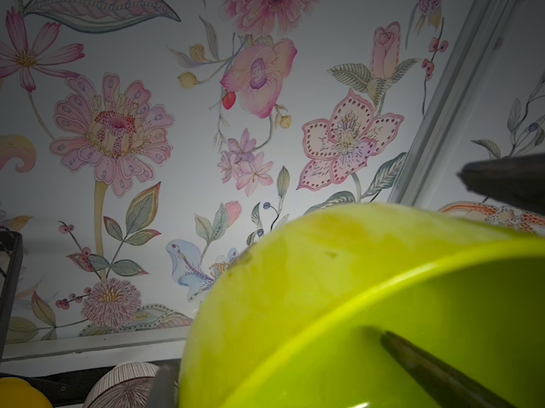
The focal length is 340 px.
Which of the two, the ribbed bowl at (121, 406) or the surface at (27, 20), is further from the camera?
The ribbed bowl at (121, 406).
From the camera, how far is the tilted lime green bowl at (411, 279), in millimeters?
Roughly 62 mm.
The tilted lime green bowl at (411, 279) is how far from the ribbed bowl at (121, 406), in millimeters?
Roughly 404 mm.
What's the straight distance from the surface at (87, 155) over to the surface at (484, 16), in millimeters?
Roughly 559 mm.
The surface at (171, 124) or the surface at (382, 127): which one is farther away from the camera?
The surface at (382, 127).
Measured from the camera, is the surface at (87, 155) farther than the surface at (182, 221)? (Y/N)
N.
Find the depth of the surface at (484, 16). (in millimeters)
Roughly 550 mm.
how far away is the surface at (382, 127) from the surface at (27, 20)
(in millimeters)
Roughly 508 mm.
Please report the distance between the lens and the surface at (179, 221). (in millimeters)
Roughly 499 mm.
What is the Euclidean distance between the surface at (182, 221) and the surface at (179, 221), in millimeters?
Roughly 6 mm.
